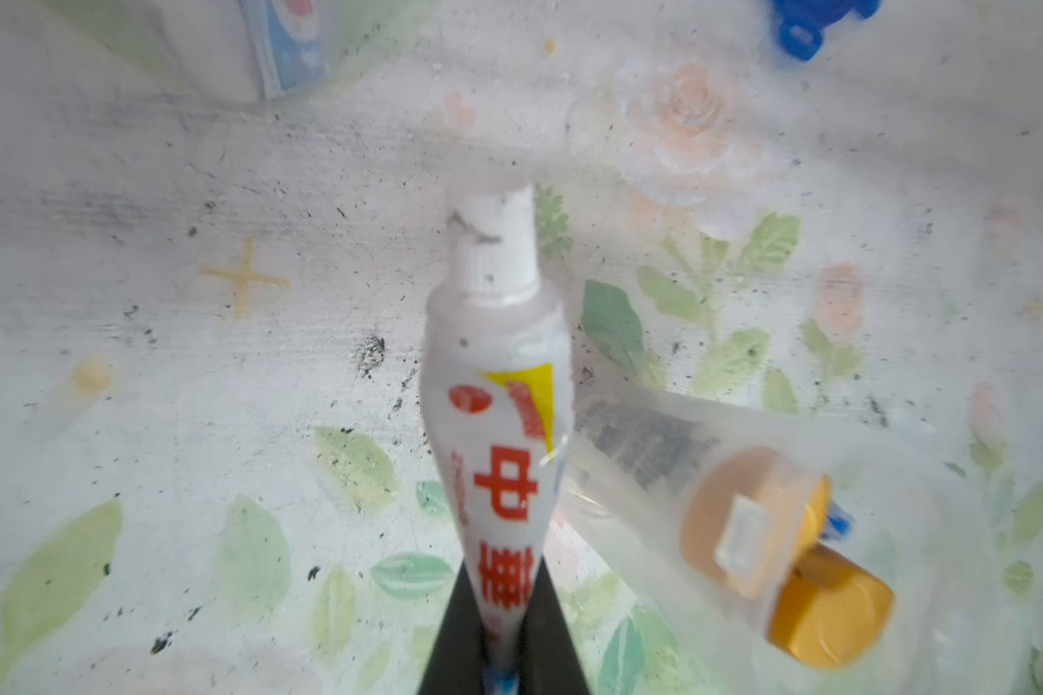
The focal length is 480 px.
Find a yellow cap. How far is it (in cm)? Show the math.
Pixel: (832, 610)
Edge pixels: (798, 661), (858, 567)
Apparent span = sqrt((858 - 798)^2 + (661 - 567)^2) = 112 px
Actual span ≈ 3.0 cm
Depth = focal length * actual span / apparent span = 480 * 3.0 / 112 = 12.9 cm
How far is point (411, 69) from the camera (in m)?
0.22
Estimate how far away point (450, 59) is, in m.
0.23
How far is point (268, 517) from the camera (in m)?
0.20
